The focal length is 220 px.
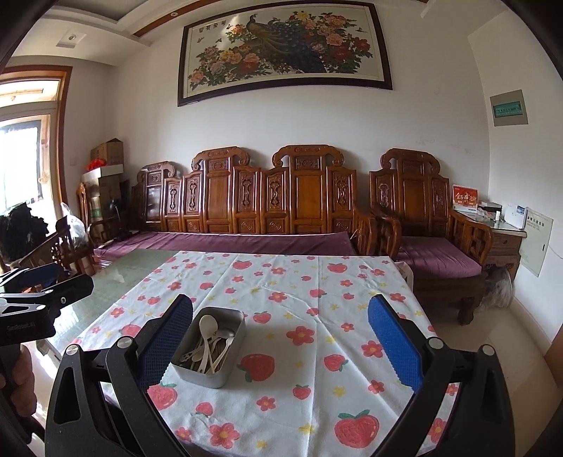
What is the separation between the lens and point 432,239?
4.199 feet

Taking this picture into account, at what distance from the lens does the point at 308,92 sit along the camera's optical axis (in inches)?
53.91

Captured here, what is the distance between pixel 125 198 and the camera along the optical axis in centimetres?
179.7

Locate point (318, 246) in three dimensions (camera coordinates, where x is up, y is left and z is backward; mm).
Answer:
(-56, -235, -1297)

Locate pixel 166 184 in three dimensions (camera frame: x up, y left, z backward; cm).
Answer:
(48.1, 102.8, -174.0)

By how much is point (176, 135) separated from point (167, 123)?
0.609 feet

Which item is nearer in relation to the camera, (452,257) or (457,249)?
(452,257)

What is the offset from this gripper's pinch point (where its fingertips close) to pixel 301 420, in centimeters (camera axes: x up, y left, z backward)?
(-28.4, -3.6, -14.6)

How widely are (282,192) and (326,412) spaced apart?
142.7 centimetres

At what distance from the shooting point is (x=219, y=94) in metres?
1.46

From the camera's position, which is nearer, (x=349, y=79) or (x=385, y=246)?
(x=385, y=246)

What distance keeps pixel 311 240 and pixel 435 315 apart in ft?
3.10

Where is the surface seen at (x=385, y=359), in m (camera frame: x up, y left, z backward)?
(-0.273, -0.235, -0.387)

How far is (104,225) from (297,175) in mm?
1755

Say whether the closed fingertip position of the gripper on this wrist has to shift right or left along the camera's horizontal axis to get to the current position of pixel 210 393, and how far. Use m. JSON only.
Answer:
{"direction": "left", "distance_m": 0.139}

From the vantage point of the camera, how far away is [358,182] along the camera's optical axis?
4.958ft

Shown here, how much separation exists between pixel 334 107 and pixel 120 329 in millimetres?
1770

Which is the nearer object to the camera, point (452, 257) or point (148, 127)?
point (452, 257)

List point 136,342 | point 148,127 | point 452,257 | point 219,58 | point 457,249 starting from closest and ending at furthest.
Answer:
1. point 136,342
2. point 452,257
3. point 457,249
4. point 219,58
5. point 148,127

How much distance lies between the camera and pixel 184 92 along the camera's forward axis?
1483mm

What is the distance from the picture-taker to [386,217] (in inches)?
40.97

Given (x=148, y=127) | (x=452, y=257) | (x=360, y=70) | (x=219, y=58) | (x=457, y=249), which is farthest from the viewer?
(x=148, y=127)

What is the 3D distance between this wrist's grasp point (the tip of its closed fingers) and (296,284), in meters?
0.61

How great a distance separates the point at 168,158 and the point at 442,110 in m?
2.45

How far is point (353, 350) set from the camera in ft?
1.41

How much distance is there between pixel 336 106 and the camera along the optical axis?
4.485 feet

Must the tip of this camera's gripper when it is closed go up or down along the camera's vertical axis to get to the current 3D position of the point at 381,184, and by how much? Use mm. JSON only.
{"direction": "up", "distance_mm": 419}
